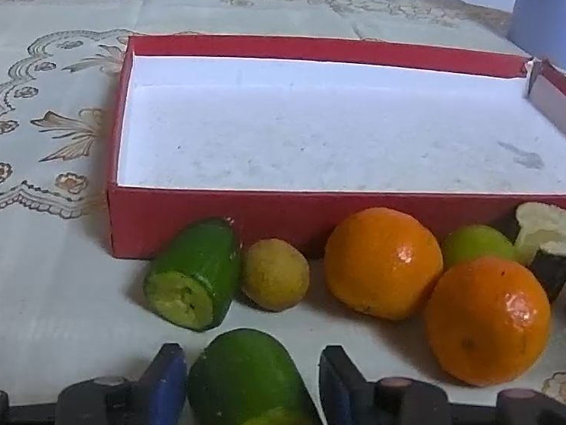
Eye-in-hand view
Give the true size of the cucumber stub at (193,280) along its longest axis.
From one end to the other, the cucumber stub at (193,280) is roughly 4.2cm.
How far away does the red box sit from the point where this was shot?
Relative to the camera, the red box sits at a depth of 31.7cm.
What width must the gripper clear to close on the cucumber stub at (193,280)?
The breadth of the cucumber stub at (193,280) is about 2.9cm.
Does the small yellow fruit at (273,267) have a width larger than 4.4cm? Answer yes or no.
no
